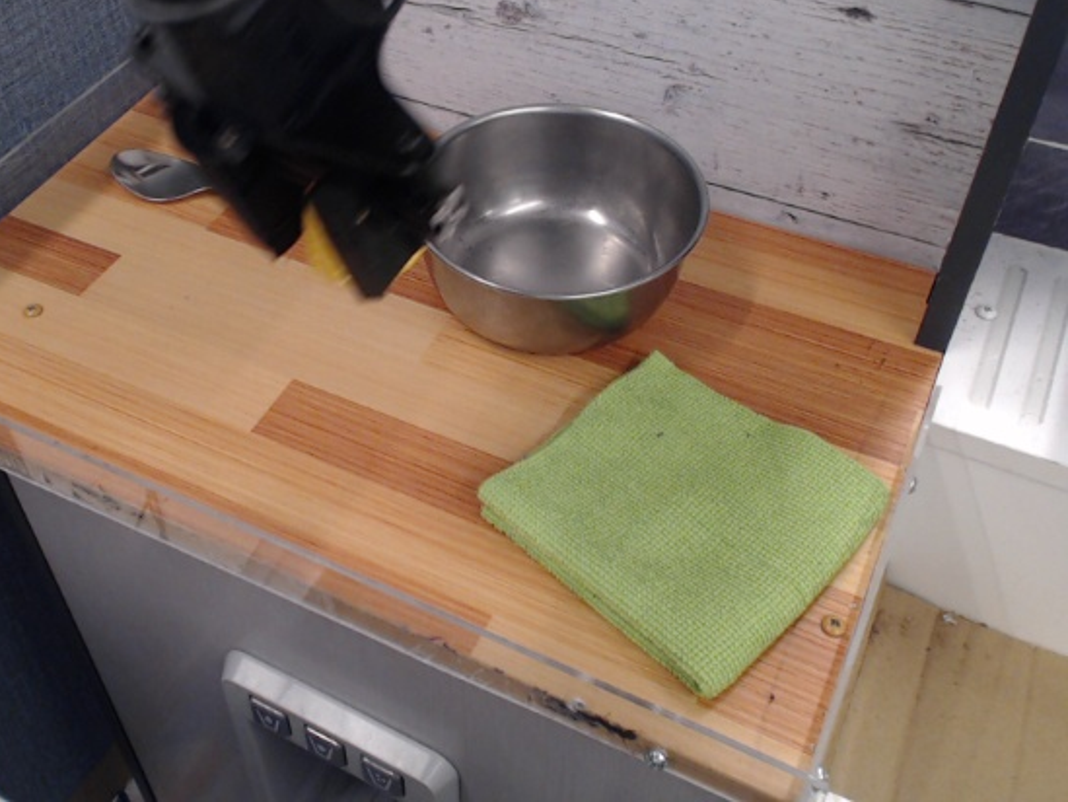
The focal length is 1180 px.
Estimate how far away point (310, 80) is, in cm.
29.0
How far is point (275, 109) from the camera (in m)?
0.28
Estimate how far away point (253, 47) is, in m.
0.27
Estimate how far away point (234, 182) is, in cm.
33.3
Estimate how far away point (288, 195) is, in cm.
35.5
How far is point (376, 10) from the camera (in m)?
0.30
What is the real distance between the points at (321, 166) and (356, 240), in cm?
2.1
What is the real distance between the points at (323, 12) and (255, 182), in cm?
7.0
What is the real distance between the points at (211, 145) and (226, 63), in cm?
4.8
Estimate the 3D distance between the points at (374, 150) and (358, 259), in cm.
4.3
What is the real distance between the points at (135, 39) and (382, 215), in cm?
8.6
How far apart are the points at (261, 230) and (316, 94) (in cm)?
6.8
